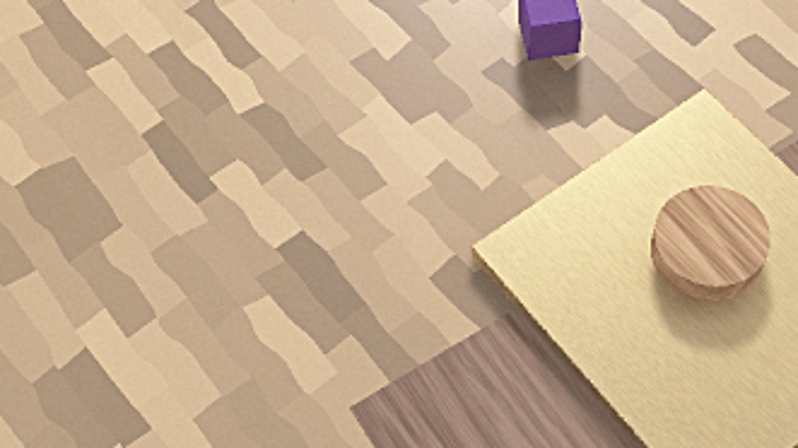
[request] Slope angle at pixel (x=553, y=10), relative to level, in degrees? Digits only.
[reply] 1
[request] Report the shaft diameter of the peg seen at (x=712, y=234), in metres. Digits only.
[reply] 0.05
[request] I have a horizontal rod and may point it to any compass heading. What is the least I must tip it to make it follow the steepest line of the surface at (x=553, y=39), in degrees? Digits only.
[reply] 89
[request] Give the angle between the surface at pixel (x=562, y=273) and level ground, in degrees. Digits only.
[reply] 0
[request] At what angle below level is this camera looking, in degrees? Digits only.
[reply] 60
